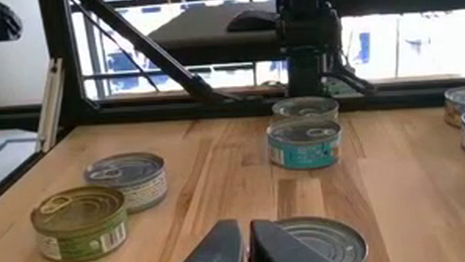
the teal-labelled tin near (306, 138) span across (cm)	7.6
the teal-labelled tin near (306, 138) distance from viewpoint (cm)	56.9
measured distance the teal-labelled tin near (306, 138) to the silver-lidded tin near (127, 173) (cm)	20.0
